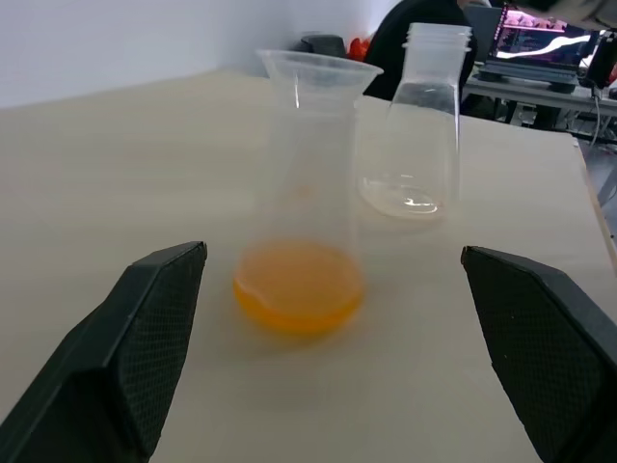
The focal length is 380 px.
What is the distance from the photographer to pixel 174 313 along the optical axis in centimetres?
7.7

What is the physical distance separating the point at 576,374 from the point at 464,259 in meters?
0.047

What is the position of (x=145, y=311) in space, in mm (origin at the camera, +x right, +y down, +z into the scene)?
(-28, 14, 65)

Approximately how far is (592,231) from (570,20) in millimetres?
212

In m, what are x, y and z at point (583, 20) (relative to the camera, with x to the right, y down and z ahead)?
(0.207, -0.160, 0.279)

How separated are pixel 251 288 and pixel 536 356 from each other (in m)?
0.179

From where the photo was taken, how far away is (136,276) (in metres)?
0.071

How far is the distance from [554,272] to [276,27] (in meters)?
0.996

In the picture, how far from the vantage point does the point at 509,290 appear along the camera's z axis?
8.0 cm

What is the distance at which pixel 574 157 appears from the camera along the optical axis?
22.76 inches

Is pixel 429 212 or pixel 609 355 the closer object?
pixel 609 355

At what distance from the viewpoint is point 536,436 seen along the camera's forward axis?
7.0 cm

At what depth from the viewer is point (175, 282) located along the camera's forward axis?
0.079m

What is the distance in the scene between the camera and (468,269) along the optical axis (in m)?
0.102

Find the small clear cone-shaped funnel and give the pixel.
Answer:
(318,73)

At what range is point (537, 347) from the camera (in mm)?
70

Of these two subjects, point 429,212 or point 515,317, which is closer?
point 515,317

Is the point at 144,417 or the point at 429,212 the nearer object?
the point at 144,417

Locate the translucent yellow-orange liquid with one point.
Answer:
[300, 298]
